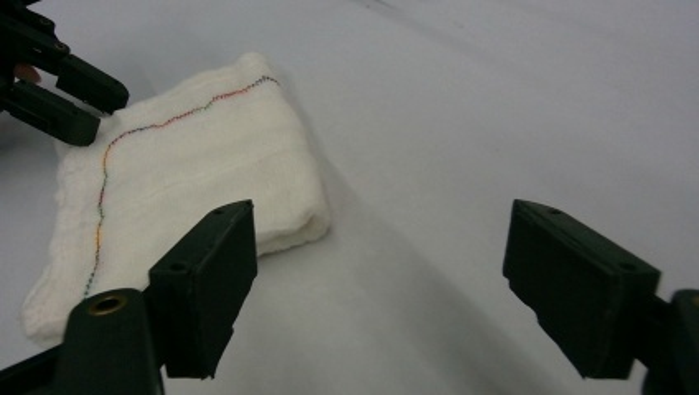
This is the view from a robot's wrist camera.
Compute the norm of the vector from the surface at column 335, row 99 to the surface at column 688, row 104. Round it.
18 cm
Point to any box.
No box in view
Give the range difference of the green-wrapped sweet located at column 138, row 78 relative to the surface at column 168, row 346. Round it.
Not in the image
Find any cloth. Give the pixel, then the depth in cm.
column 198, row 165, 18 cm
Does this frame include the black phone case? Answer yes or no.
No
